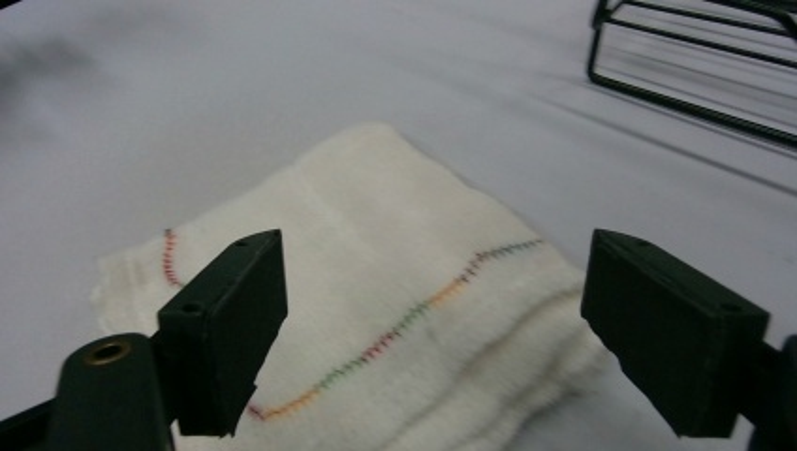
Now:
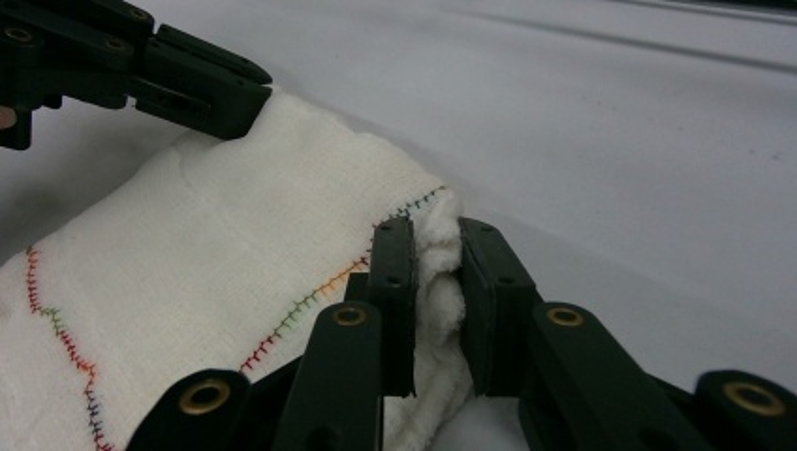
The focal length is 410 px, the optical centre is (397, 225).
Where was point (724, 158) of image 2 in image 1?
[749, 254]
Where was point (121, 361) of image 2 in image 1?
hidden
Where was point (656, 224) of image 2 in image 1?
hidden
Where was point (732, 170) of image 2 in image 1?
[755, 264]
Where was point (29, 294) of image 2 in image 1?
[165, 270]
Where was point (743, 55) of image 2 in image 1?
[766, 178]
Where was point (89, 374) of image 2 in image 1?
hidden
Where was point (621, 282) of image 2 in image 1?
hidden
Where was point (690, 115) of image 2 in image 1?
[724, 217]
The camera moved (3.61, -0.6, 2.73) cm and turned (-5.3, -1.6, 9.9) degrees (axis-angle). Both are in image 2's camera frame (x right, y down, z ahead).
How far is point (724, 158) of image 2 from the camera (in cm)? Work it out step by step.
In image 1: (749, 254)
Lens distortion: small
Corrected for the turn = (749, 254) rotated by (5.3, 1.6, -9.9) degrees = (767, 153)
Parallax in x = 767 - 724 = 43 px
Pixels from centre = 767 - 397 = 370 px
Depth = (focal length * move right - pixels from centre * move ahead) / parallax = (410 * 3.61 - 370 * 2.73) / 43 = (1480.1 - 1010.1) / 43 = 470 / 43 = 10.9 cm
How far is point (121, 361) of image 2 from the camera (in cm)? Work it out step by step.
In image 1: hidden, so can't triangulate
Depth ≈ 9.9 cm
